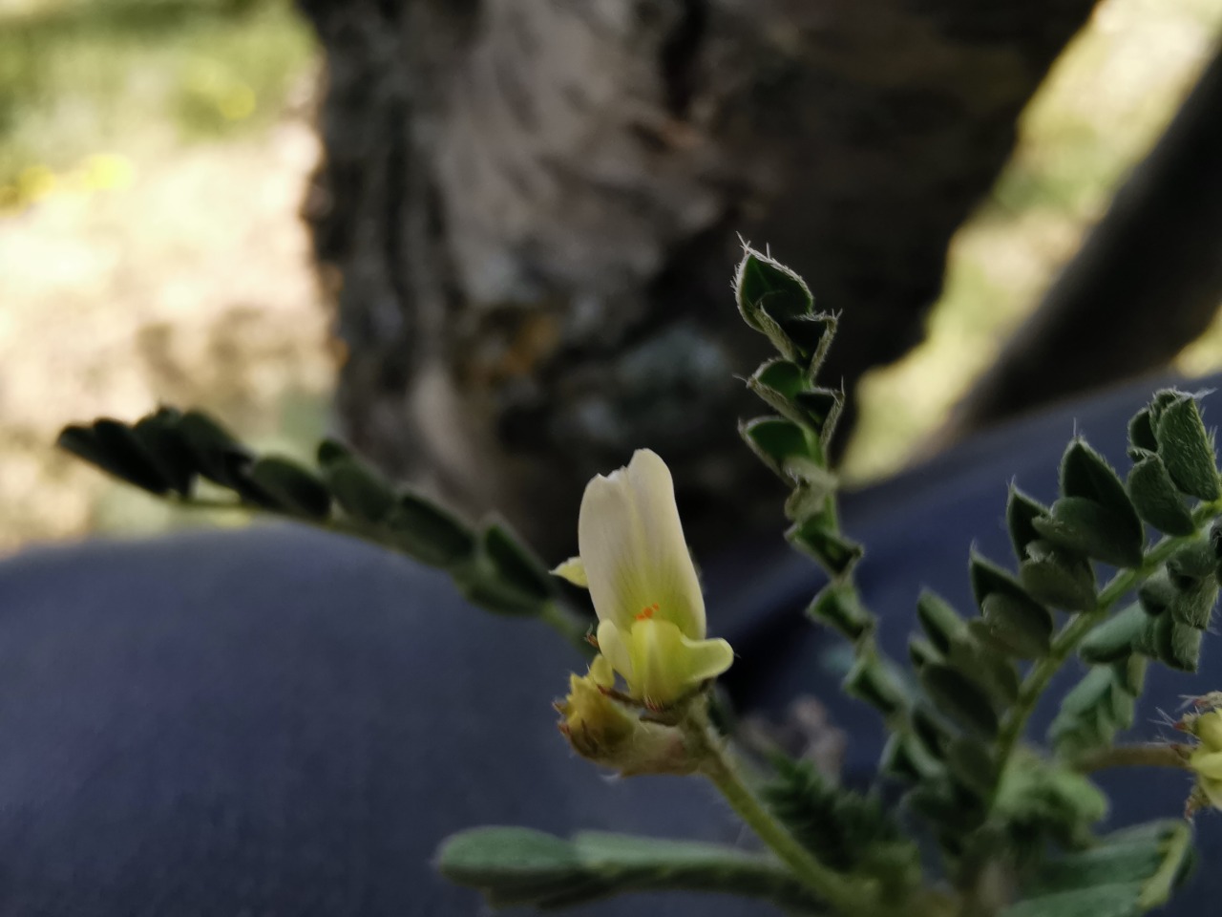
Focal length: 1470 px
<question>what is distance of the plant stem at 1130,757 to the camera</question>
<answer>12.1cm.</answer>
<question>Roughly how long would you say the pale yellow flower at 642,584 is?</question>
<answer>1.7cm.</answer>
